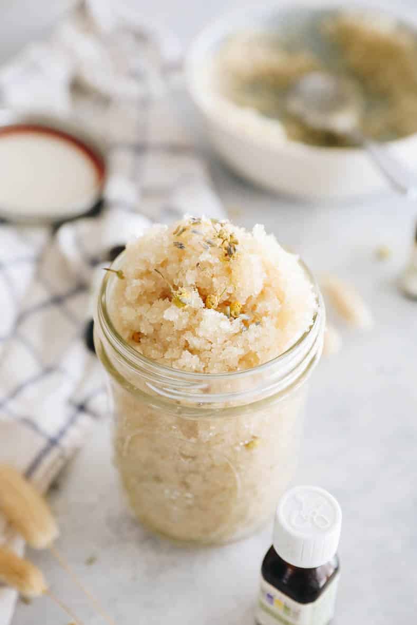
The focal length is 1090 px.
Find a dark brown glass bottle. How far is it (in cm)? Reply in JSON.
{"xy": [298, 577], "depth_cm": 37.7}
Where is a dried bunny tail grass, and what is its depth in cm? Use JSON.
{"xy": [347, 301], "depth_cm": 52.3}
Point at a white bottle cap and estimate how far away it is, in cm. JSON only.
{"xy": [307, 527], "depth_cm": 36.5}
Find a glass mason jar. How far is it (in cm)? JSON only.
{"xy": [204, 434], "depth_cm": 37.1}
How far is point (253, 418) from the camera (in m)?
0.374
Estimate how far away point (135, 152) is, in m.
0.606
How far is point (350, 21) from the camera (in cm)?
64.6
